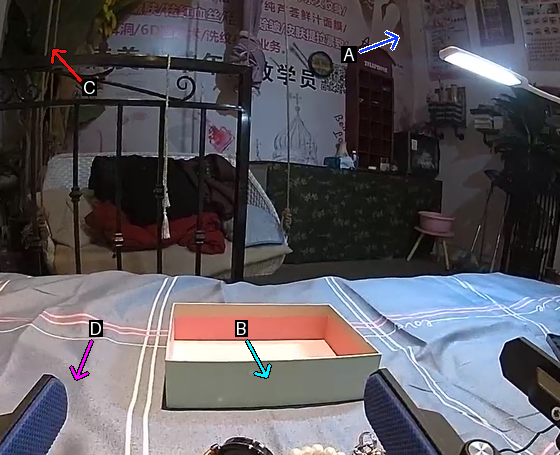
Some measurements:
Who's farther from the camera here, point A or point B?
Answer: point A
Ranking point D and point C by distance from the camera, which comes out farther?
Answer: point C
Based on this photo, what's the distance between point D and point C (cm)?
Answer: 206.3
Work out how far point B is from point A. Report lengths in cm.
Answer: 406.3
